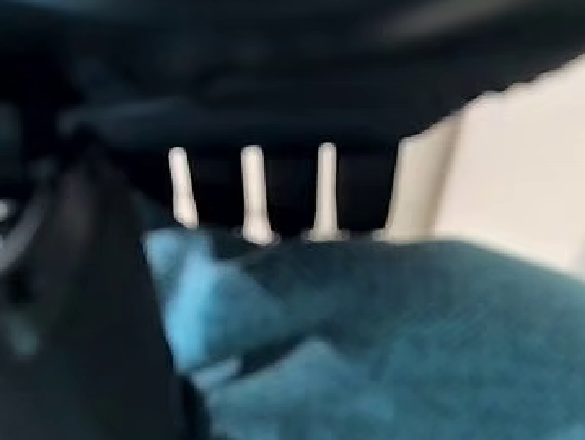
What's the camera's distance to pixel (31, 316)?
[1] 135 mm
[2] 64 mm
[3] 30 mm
2
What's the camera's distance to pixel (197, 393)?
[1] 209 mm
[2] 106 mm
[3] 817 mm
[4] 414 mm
2
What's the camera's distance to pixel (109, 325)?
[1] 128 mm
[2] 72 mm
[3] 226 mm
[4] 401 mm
2
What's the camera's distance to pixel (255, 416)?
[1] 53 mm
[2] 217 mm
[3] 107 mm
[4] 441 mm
3
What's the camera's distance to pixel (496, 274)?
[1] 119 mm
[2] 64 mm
1
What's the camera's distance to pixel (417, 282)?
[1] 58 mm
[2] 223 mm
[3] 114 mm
3
